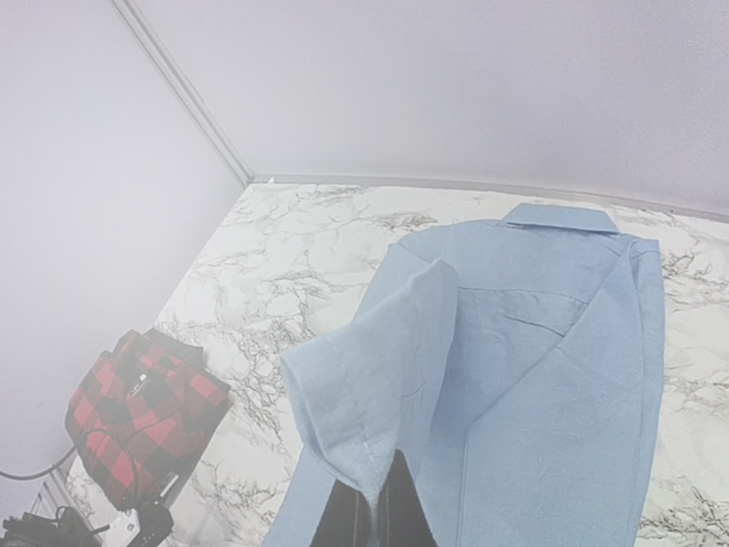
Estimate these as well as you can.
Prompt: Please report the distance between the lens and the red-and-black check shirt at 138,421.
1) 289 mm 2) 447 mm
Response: 2

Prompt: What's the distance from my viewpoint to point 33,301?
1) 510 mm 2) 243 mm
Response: 1

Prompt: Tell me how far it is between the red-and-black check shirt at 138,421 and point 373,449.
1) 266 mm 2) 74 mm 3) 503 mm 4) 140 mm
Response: 3

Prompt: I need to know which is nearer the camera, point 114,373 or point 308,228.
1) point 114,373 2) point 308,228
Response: 1

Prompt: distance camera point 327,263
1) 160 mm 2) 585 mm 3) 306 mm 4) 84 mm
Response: 2

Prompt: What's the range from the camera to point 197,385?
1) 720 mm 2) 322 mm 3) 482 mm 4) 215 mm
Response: 3

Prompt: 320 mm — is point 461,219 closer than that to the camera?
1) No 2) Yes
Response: 1

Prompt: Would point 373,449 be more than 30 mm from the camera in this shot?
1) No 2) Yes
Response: 2

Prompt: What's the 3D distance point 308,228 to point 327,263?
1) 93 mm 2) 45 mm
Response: 1

